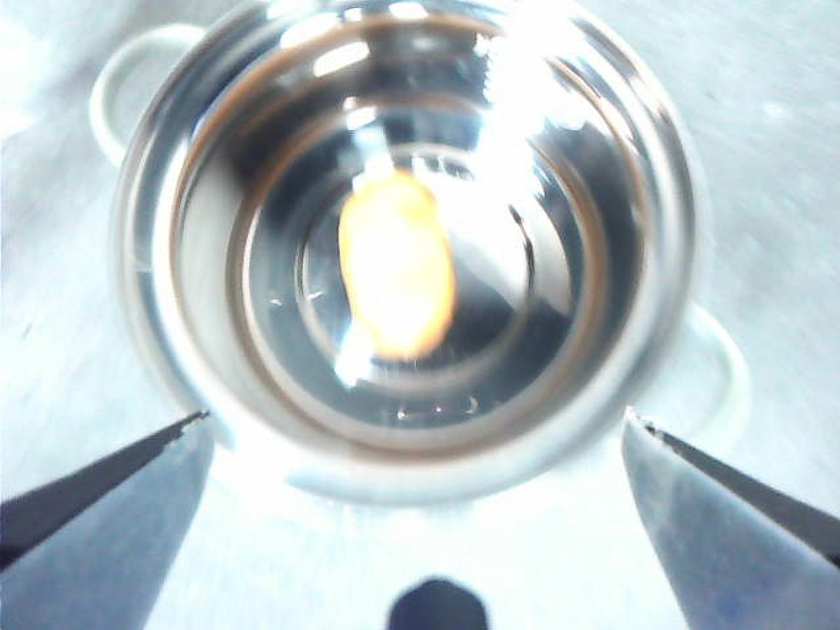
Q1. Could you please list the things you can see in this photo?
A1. Metal pot, orange-yellow oval object, gripper jaws, pale surface

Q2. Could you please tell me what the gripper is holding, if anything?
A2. The gripper's jaws are open and not holding anything.

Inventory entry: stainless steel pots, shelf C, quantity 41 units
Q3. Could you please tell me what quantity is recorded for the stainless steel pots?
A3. 41 units

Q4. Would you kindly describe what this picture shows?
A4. A shiny metal pot with two pale handles sits on a light surface with an orange-yellow oval object inside it, seen from above between two gripper jaws.

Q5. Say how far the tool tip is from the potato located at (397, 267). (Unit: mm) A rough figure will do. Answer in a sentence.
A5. Measured from the fingertips, the potato located at (397, 267) is 134 millimetres away.

